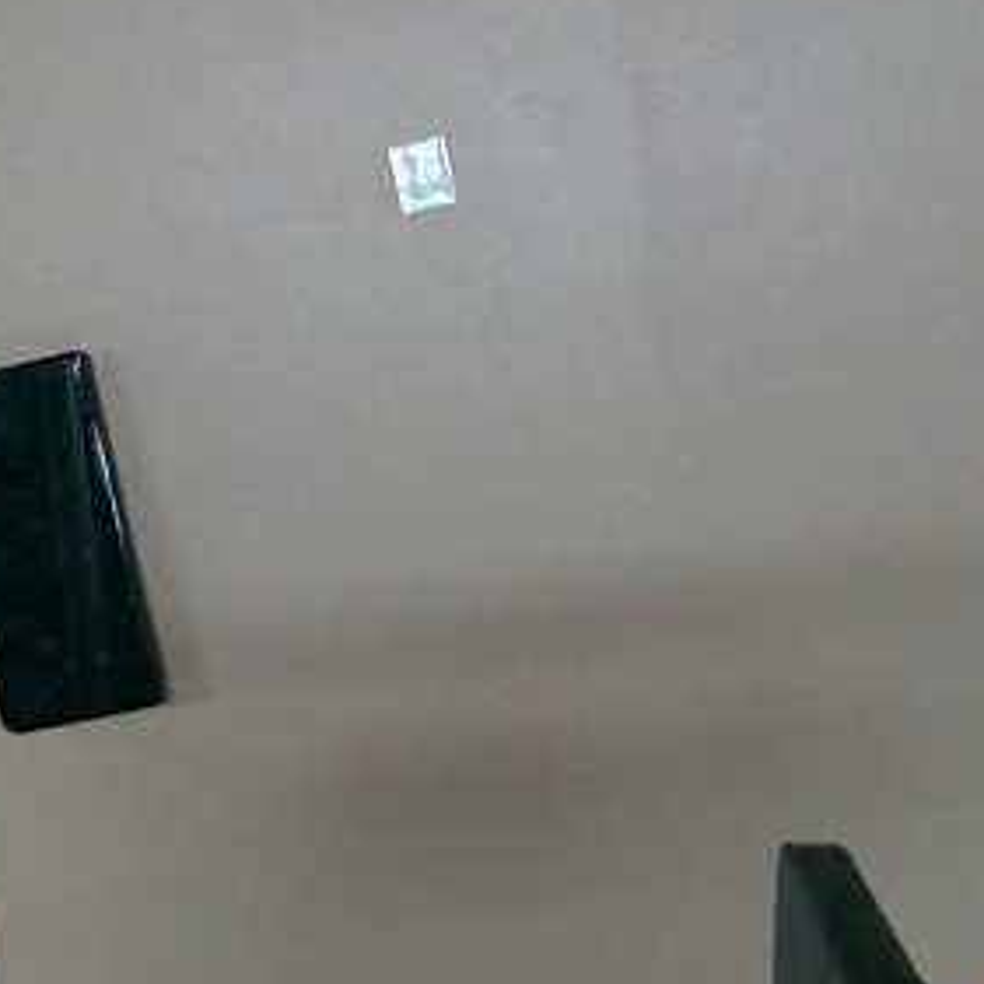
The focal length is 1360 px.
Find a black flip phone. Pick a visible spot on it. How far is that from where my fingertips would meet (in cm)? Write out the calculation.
Where the fingertips would meet: at (380, 871), depth ≈ 16.4 cm
Black flip phone: at (54, 572), depth ≈ 58.7 cm
Ahead = object depth - fingertip depth = 58.7 - 16.4 = 42.3 cm
Right of the fingertips ≈ -16.8 cm
Down from the fingertips ≈ 3.0 cm
Straight-line distance = sqrt(ahead^2 + right^2 + down^2) = sqrt(42.3^2 + (-16.8)^2 + 3.0^2) = 45.6 cm
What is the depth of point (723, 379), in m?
0.575
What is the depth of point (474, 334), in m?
0.581
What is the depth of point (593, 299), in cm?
57.7
